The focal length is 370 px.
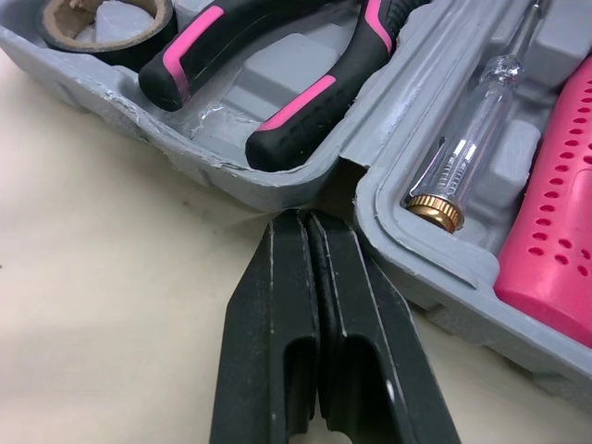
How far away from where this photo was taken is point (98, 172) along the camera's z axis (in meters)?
0.110

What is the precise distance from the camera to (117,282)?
0.097 metres

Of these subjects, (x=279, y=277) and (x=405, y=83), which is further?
(x=405, y=83)

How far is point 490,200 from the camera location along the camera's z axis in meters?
0.103

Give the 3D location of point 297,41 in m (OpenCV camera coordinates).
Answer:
(0.000, -0.063, 0.125)

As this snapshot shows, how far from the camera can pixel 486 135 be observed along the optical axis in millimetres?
103

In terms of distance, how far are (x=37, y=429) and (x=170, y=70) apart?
3.69 inches

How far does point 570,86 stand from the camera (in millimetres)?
115

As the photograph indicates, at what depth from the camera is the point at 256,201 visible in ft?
0.288

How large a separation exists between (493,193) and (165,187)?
0.317 feet

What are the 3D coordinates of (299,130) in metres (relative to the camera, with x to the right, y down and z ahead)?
(0.001, -0.023, 0.091)

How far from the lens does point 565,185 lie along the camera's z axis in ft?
0.295

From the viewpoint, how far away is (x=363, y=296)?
61 mm

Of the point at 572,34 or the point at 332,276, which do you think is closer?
the point at 332,276

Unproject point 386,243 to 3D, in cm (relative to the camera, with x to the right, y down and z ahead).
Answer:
(1.8, 0.5, 7.4)

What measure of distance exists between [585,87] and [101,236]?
0.500ft

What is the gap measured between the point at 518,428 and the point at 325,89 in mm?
96

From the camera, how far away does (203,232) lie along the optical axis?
0.103 meters

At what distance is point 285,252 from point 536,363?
5.7 centimetres

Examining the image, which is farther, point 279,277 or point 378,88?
point 378,88

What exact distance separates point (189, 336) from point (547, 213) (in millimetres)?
94
